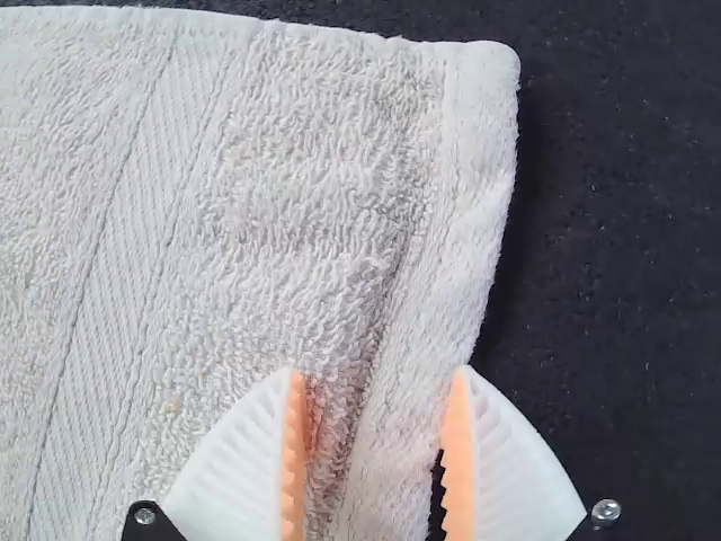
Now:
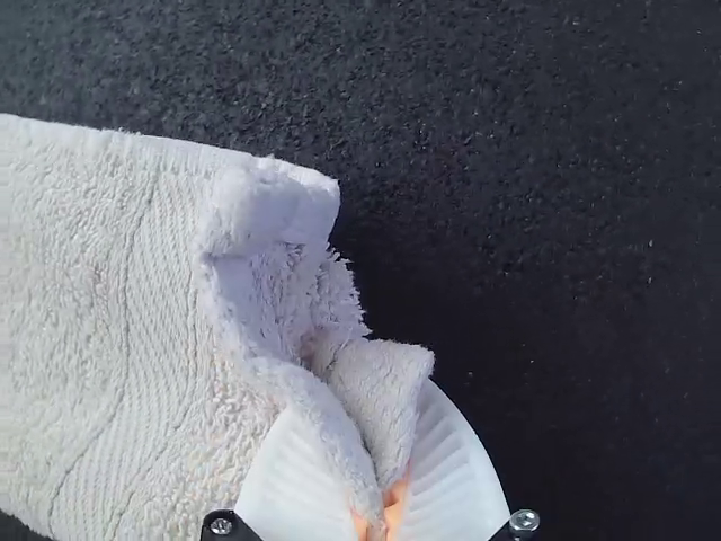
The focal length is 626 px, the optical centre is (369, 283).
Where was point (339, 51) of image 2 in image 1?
out of view
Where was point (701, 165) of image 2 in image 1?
out of view
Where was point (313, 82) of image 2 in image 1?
out of view
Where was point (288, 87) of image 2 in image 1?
out of view
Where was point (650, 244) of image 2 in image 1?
out of view
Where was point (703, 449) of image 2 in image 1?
out of view
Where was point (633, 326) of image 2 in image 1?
out of view
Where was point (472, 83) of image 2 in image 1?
out of view
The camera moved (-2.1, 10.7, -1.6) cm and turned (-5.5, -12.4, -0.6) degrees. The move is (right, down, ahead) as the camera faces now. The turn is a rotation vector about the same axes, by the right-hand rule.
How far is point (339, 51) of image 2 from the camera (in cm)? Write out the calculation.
Same point in image 1: out of view, so can't triangulate
Estimated depth ≈ 13.5 cm
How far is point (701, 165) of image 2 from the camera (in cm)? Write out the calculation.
Same point in image 1: out of view, so can't triangulate
Estimated depth ≈ 11.2 cm
